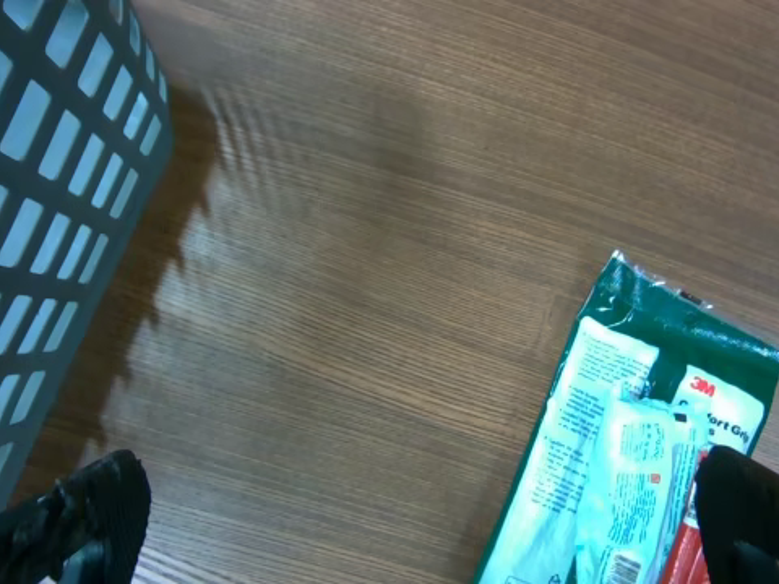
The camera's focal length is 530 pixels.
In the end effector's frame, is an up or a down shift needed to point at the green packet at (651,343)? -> Down.
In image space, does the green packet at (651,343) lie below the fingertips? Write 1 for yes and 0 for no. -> 0.
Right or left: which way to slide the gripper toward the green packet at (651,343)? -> Right.
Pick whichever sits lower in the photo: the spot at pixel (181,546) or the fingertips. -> The spot at pixel (181,546).
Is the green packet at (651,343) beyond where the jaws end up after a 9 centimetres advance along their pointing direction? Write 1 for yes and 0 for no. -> 1
